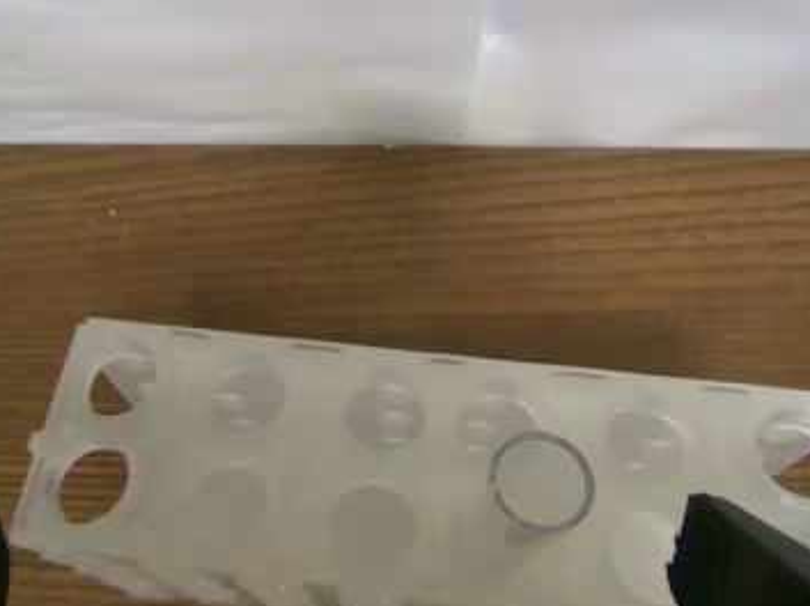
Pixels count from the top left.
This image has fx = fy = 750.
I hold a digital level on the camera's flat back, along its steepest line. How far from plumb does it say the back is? 62 degrees
